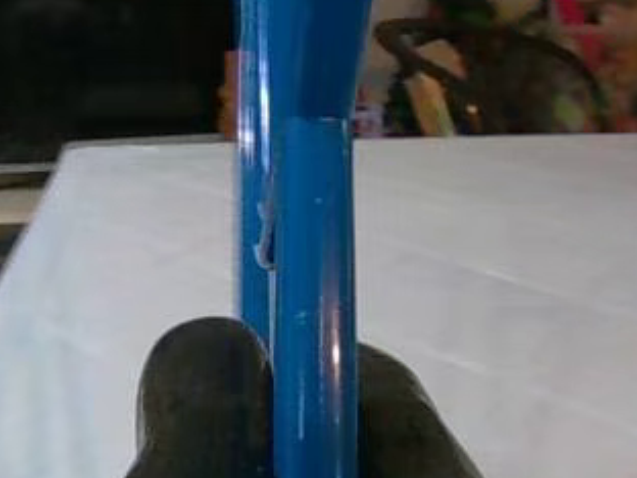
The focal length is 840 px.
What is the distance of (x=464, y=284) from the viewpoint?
47.0cm

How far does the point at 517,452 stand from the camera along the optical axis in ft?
1.023

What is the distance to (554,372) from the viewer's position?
1.232 ft

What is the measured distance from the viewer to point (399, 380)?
0.268 feet

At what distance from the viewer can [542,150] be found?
0.909m

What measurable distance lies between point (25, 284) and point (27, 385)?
0.392 ft

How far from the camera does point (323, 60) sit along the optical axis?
2.94 inches

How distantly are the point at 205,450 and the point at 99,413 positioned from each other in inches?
10.64

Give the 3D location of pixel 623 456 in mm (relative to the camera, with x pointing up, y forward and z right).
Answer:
(-81, 315, 112)

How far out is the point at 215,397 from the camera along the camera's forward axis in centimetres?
7.4

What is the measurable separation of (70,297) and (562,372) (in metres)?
0.247

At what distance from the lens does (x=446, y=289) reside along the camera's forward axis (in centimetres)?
46.2

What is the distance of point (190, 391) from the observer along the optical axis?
0.075 m

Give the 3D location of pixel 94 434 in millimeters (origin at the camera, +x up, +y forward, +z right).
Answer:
(-74, 306, -85)

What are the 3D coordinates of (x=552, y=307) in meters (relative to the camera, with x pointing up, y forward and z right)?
(-0.036, 0.446, 0.120)
